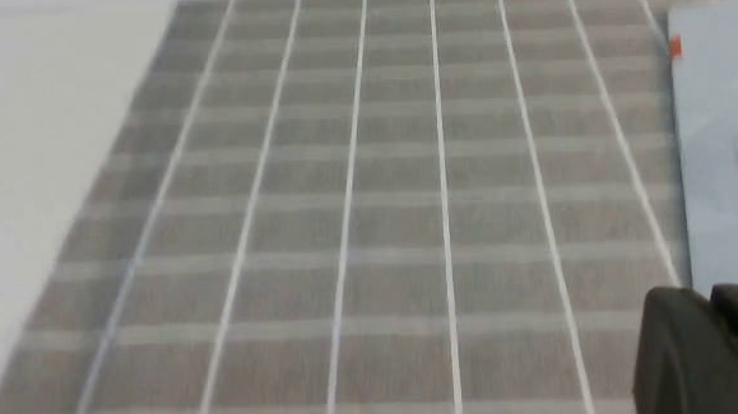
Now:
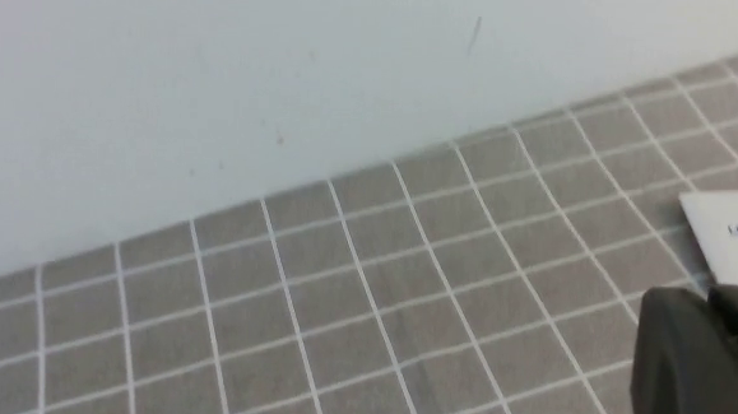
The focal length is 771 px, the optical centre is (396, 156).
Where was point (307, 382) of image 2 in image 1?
[607, 114]
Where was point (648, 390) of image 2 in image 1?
on the gripper
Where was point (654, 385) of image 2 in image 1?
on the gripper
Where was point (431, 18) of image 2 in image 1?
out of view
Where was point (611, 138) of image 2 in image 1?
out of view
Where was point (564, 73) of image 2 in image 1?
out of view
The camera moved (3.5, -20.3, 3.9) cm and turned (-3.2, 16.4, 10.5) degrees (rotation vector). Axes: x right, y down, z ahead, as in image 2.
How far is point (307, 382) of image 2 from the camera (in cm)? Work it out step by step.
Same point in image 1: (607, 114)
Lens distortion: small
Without the rotation = (607, 114) rotated by (3.2, -16.4, -10.5) degrees = (368, 56)
Disparity in y = 56 - 382 = -326 px
Pixels from centre = 56 - 156 = -100 px
Depth = (focal length · move down - pixels from centre · move ahead) / disparity = (771 · (-20.3) - (-100) · 3.9) / (-326) = (-15651.3 - (-390)) / (-326) = -15261.3 / (-326) = 46.8 cm
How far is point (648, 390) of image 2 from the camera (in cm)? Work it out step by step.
Same point in image 1: it moves with the camera, so can't triangulate
Depth by eye ≈ 10.7 cm
